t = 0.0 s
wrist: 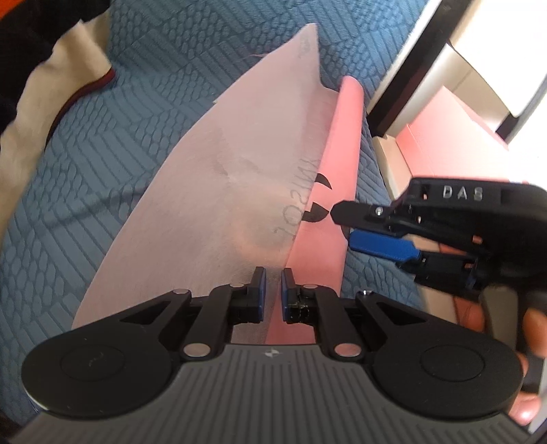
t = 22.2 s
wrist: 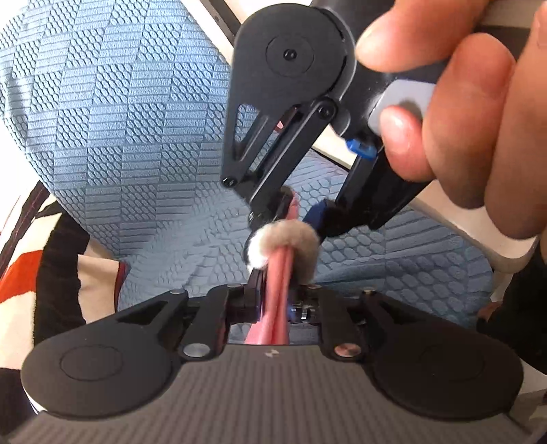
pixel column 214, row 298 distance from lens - 0.092 m.
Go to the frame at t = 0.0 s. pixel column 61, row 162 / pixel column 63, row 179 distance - 0.023 m.
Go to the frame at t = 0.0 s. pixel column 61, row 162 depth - 0.174 m.
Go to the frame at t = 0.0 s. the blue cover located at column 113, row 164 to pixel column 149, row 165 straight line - 0.034 m.
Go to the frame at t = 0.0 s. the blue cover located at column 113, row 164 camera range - 0.191 m.
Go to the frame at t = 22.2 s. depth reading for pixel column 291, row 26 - 0.068 m.
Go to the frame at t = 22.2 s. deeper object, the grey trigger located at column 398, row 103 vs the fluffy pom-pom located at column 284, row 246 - The fluffy pom-pom.
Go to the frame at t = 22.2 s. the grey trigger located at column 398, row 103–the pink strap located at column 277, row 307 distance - 0.089 m.
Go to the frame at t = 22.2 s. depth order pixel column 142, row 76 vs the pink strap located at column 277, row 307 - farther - Pixel column 142, row 76.
